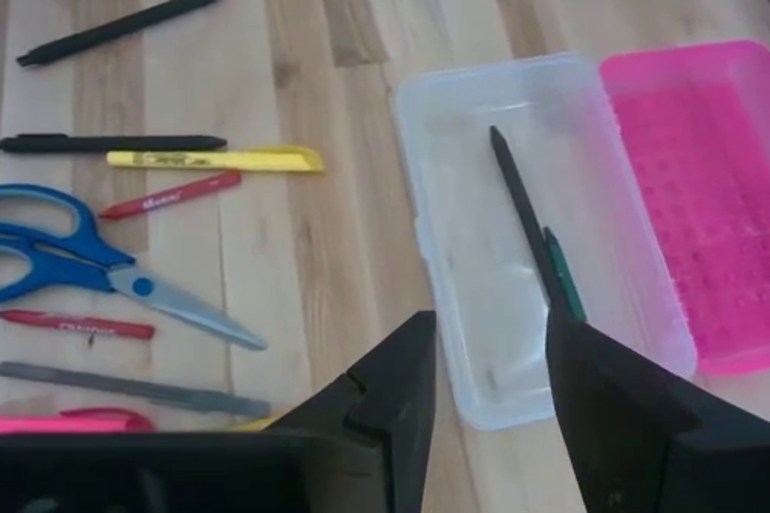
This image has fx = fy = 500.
Q1. The red crayon seen at 204,187: left or right of the hand?
A1. Left

Q2. Advance the TCP 4 inches along its approach direction: would it remain short of the red crayon seen at 204,187?
A2. Yes

